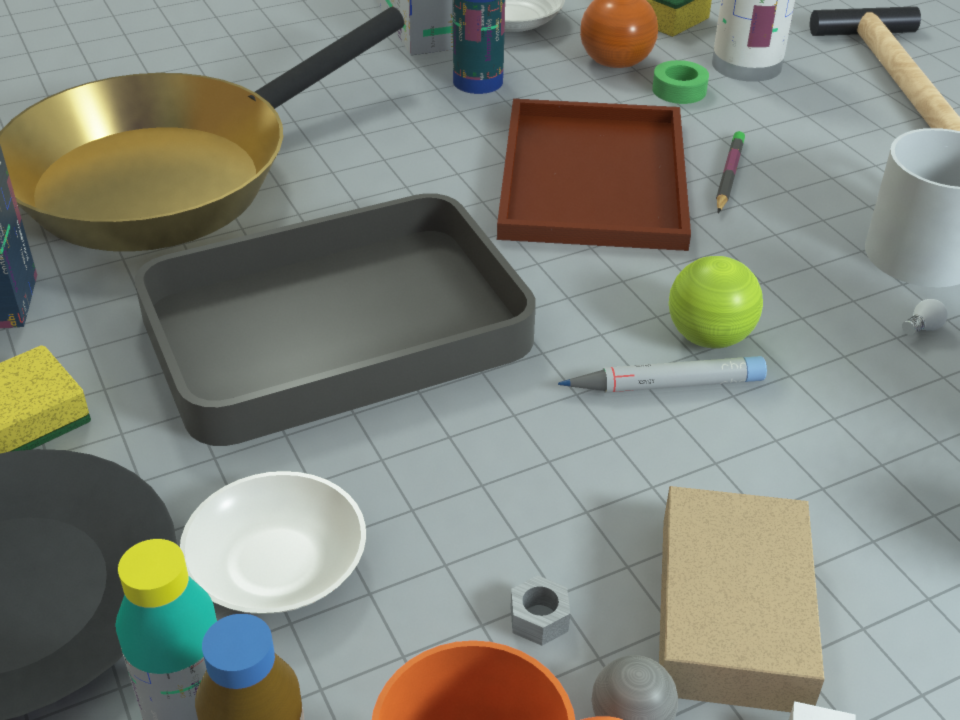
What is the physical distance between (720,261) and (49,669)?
0.51m

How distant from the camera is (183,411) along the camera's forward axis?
796 millimetres

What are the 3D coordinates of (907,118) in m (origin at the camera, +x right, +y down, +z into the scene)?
(0.404, -0.228, 1.140)

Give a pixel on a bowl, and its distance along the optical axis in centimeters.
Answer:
[273,542], 73.1 centimeters

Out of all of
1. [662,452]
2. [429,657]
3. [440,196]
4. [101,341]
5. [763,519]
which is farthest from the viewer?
[440,196]

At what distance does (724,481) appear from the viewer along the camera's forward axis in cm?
78.0

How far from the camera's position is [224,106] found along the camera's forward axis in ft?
3.57

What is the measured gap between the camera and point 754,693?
0.64 m

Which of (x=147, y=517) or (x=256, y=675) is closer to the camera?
(x=256, y=675)

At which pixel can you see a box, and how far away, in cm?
(739, 600), 66.4 cm

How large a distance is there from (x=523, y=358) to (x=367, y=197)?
0.24 metres

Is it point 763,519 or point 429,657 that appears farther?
point 763,519

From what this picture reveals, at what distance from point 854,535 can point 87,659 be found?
1.501 ft

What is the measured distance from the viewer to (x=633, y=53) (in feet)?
3.85

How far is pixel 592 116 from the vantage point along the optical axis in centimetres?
112.5

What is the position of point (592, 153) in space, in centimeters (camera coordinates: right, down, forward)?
(10.1, -18.5, 107.9)

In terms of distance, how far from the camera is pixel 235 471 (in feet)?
2.56

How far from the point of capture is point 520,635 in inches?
26.96

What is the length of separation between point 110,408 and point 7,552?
13.5cm
